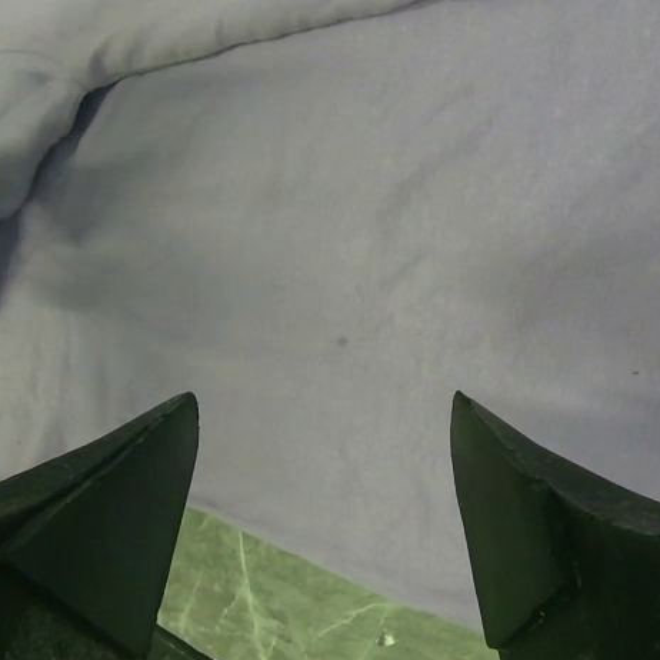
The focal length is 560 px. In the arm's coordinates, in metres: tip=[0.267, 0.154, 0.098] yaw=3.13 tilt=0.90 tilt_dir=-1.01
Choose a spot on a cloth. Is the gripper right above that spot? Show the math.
Cloth: at (516, 203)
Spot straight below the gripper: (455, 358)
Gap right in the image ≈ 0.022 m
Gap up in the image ≈ 0.057 m
Image right, in the arm's axes = (cos(yaw), sin(yaw)) = (cos(3.13), sin(3.13)) = (-1.000, 0.012)
Image up, in the arm's axes = (-sin(yaw), cos(yaw)) = (-0.012, -1.000)
Move = gap right · image right + gap up · image up = 0.022 · (-1.000, 0.012) + 0.057 · (-0.012, -1.000) = (-0.023, -0.057) m
Goal = tip + move = (0.267, 0.154) + (-0.023, -0.057) = (0.244, 0.097) m
Length of the move = √((-0.023)² + (-0.057)²) = 0.061 m
Lined up (within 0.02 m)? 0.061 ≥ 0.02, so no
